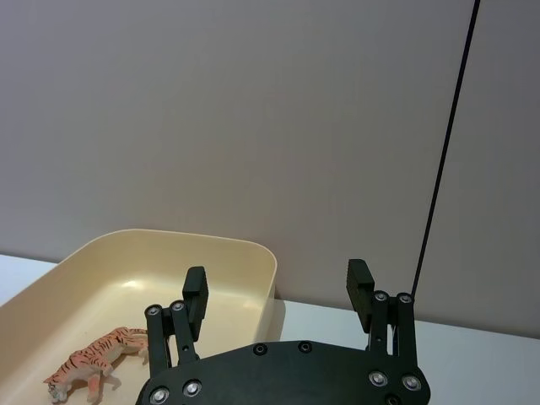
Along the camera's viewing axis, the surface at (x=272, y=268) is 38 cm out.
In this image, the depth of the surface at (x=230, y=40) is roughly 30 cm.
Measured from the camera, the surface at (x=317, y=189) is 35 cm away.
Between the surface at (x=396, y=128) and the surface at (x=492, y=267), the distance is 18 cm.
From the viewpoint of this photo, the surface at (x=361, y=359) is 11 cm away.
